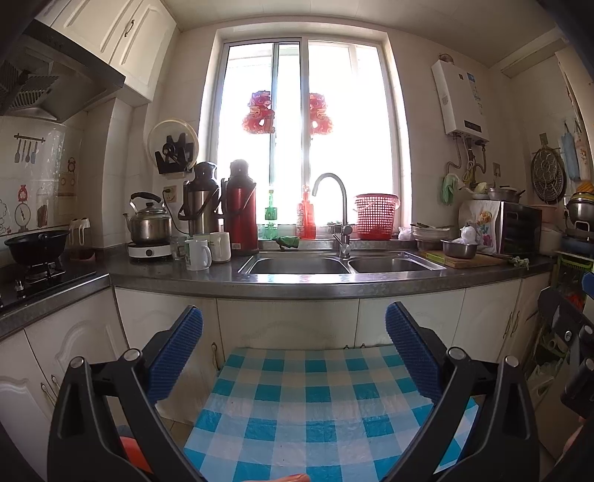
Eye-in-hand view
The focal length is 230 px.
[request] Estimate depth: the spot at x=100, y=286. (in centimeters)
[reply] 53 cm
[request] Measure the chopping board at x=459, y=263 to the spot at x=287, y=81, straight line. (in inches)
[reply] 53 in
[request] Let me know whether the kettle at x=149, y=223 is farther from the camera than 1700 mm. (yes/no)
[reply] No
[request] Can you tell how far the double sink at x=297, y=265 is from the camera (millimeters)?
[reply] 946 mm
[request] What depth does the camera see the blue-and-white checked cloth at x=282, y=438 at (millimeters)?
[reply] 298 mm
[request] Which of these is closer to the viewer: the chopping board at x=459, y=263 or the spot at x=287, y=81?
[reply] The chopping board at x=459, y=263
